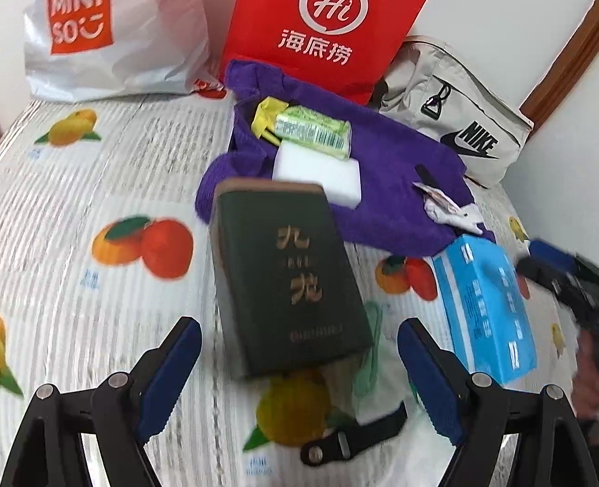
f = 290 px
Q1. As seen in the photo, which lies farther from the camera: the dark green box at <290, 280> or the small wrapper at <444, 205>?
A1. small wrapper

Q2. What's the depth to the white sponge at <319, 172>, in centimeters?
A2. 24.9

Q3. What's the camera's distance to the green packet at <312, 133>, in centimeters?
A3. 25.3

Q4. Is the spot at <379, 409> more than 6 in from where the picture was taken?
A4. Yes.

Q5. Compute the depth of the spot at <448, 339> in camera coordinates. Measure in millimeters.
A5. 253

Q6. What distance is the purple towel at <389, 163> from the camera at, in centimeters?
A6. 36.8

